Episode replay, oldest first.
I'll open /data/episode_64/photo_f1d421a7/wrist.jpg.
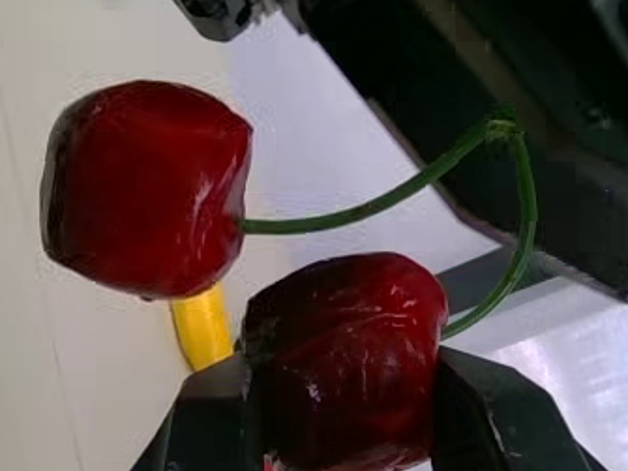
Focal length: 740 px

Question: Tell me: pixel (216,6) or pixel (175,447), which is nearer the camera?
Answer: It's pixel (175,447).

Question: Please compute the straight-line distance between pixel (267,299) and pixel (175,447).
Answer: Straight line: 3.5 centimeters.

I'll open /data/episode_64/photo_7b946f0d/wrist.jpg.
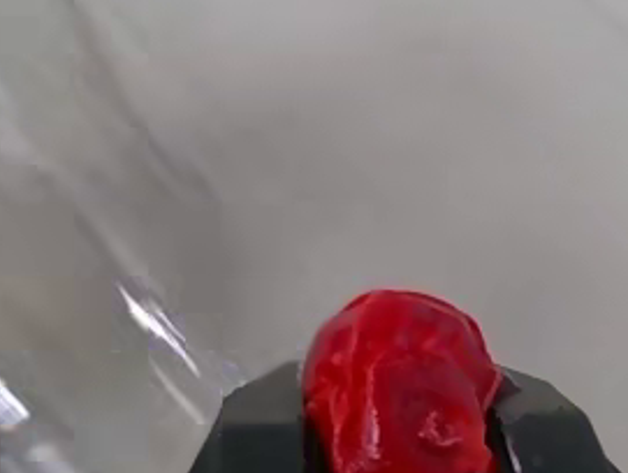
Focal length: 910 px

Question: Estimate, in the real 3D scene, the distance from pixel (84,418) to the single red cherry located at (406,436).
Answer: About 20.0 centimeters, straight-line.

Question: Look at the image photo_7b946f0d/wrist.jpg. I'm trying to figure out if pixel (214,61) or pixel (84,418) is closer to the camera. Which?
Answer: Pixel (84,418) is in front.

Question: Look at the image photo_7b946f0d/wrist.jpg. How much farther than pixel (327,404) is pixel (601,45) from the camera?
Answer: Around 25.7 centimeters, I think.

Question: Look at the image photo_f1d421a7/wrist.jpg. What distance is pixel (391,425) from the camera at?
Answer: About 9.0 centimeters.

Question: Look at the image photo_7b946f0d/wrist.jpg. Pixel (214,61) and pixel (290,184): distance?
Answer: It's about 6.2 centimeters.

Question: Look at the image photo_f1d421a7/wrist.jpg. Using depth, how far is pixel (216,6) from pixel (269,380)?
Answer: Close to 5.2 centimeters.

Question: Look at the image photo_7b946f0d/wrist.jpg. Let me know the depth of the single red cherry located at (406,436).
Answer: The camera is 7.1 centimeters from the single red cherry located at (406,436).

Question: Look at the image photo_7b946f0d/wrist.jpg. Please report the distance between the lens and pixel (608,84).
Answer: 32.4 centimeters, roughly.

